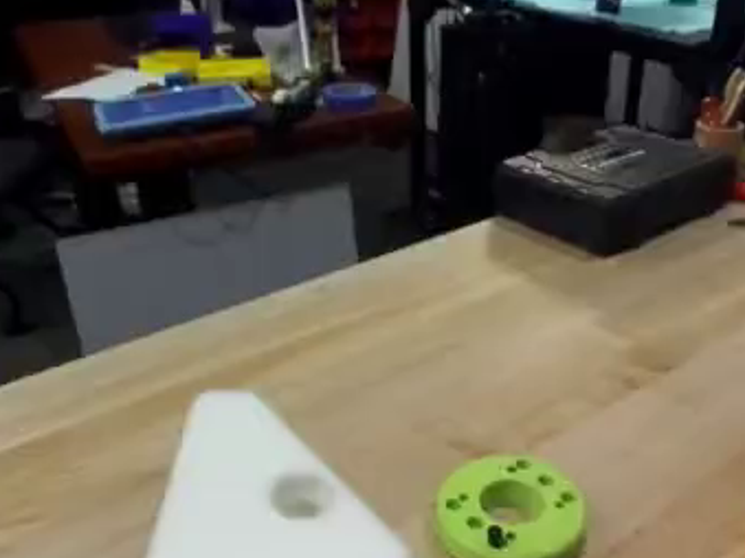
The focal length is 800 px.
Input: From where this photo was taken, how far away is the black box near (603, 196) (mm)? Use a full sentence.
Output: The camera sees the black box near (603, 196) at a depth of 790 millimeters.
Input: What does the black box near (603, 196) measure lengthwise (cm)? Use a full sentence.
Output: The length of the black box near (603, 196) is about 26.4 centimeters.
